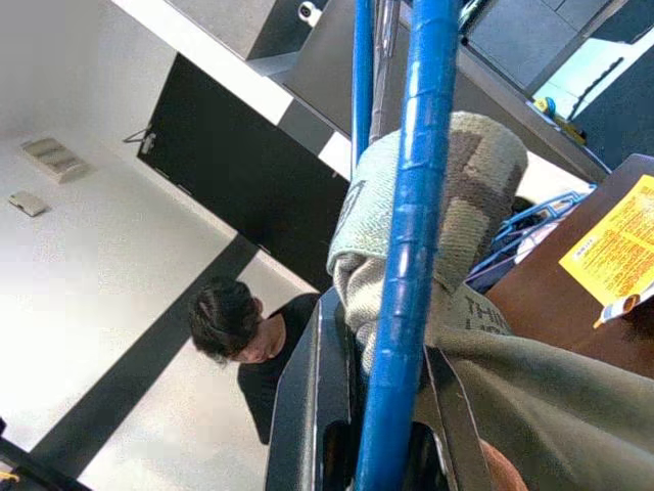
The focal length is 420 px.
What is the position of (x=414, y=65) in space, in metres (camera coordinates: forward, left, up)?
(0.057, -0.012, 0.025)

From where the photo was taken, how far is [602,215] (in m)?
0.428

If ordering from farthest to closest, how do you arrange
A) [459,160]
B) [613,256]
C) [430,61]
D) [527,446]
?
[613,256], [527,446], [459,160], [430,61]

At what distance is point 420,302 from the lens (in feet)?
0.189

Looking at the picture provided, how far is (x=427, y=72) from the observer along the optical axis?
0.056 metres

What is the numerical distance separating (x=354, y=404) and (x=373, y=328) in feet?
0.045

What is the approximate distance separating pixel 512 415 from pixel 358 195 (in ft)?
0.263

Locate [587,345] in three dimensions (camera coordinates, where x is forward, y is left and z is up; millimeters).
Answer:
(347, -219, -82)

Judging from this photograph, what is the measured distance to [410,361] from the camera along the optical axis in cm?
5.8

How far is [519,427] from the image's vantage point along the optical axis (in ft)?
0.380

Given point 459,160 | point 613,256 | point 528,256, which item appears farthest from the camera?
point 528,256

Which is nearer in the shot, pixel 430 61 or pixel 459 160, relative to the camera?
pixel 430 61

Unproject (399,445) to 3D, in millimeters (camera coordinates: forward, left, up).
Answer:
(58, -10, -28)

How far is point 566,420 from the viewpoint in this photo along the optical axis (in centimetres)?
12.2

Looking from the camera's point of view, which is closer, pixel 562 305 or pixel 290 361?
pixel 290 361

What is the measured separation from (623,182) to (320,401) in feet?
1.612

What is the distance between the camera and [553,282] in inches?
17.19

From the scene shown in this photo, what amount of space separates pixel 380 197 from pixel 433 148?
0.93 inches

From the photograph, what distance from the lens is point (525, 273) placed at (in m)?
0.493

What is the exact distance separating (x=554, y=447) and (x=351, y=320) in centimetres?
8.2

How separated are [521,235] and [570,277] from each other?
33.6 centimetres

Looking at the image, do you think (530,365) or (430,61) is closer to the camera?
(430,61)

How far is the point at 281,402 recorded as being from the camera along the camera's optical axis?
0.233ft
